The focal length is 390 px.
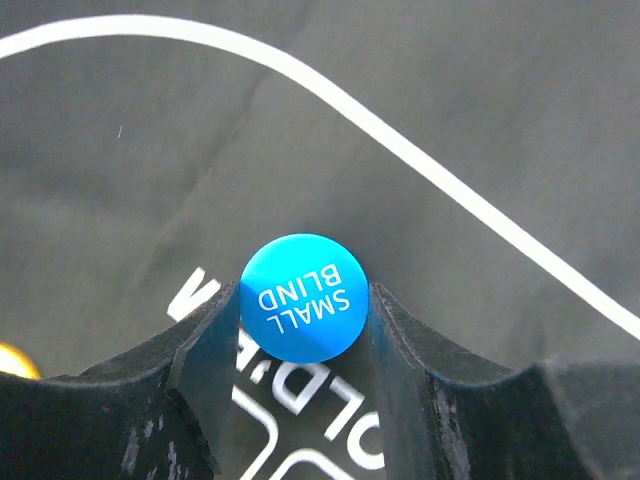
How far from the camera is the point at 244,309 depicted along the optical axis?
13.1cm

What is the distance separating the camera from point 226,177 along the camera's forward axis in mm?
160

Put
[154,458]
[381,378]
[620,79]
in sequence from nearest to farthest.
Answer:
1. [154,458]
2. [381,378]
3. [620,79]

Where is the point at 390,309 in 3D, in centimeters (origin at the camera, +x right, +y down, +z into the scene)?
(2.0, 2.0, 11.5)

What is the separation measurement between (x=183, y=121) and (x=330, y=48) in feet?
0.219

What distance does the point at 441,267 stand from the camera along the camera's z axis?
15.8cm

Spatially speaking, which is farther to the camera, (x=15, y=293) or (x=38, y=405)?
(x=15, y=293)

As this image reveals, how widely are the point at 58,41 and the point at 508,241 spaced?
0.202 m

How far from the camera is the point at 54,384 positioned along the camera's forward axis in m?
0.043

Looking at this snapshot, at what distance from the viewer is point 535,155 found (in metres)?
0.155

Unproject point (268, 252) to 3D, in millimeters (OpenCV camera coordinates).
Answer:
(-20, 4, 143)

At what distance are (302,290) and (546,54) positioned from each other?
0.440ft

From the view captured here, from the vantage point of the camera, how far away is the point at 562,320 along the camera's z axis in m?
0.157

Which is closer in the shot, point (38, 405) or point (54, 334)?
point (38, 405)

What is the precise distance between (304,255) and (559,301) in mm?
105

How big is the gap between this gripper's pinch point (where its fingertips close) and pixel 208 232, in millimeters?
49

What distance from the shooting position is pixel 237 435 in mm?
163

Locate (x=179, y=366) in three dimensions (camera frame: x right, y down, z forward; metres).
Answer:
(-0.028, 0.024, 0.077)

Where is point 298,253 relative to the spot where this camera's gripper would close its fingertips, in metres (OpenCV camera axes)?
(-0.003, -0.016, -0.007)

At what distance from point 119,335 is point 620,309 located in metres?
0.206

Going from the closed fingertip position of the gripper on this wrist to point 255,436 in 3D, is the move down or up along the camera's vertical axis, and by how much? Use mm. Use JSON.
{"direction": "down", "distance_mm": 61}

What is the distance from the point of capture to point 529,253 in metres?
0.156

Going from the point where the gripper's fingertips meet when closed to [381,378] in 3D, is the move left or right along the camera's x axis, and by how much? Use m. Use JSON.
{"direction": "right", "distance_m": 0.022}

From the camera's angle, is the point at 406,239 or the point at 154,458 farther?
the point at 406,239

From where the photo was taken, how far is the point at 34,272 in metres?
0.164

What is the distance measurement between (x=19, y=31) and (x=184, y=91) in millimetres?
74

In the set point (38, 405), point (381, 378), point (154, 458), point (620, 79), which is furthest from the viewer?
point (620, 79)
